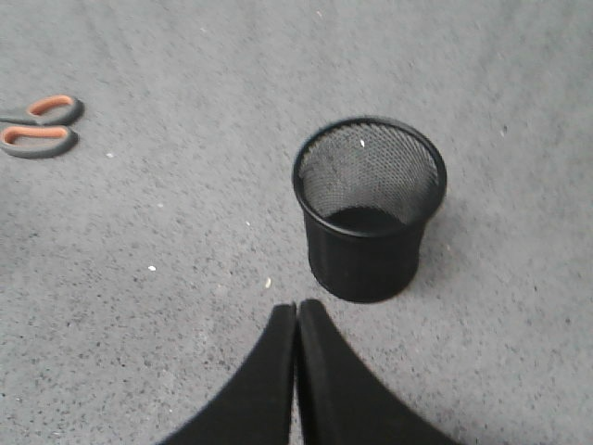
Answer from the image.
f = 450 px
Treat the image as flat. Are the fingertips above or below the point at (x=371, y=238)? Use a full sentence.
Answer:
The fingertips appear below the point at (x=371, y=238) in the image.
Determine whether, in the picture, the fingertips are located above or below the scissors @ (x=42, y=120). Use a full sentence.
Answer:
The fingertips appear below the scissors @ (x=42, y=120) in the picture.
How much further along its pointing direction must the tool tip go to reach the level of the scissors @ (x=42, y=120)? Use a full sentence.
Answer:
The forward offset of the scissors @ (x=42, y=120) from the gripper's fingertips along the approach axis is 35.4 cm.
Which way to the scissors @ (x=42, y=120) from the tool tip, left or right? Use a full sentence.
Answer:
To center on the scissors @ (x=42, y=120), the arm must translate left.
